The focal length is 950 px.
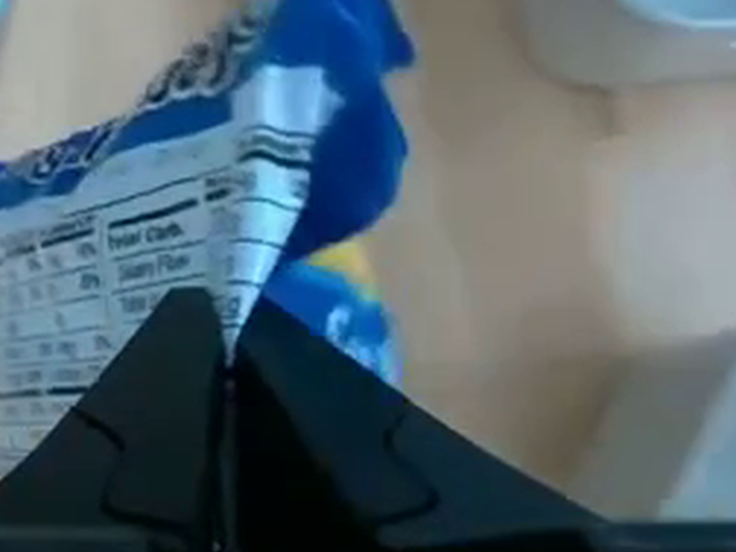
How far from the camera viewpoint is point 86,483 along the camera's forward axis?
0.206 ft

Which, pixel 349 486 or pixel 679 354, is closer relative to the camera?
pixel 349 486

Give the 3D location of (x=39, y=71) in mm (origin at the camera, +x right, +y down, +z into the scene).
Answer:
(-106, -66, 293)

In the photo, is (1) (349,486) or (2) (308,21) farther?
(2) (308,21)

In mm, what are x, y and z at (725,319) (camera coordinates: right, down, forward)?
(103, 12, 318)

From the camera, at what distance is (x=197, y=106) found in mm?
113

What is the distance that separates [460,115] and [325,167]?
21.0 cm

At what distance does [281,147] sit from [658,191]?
0.23 meters

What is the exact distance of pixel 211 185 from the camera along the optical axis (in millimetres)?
110

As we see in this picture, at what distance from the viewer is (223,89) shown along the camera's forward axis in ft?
0.36

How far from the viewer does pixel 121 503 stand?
0.200ft

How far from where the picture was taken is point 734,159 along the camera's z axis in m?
0.32

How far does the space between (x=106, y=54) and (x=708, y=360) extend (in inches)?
7.67

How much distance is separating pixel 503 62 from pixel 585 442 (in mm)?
118

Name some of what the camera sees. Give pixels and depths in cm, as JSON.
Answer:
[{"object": "blue bag", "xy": [176, 214], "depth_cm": 11.4}]

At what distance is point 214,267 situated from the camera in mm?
106

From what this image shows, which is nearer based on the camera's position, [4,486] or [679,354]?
[4,486]

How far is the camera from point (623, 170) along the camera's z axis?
318 mm
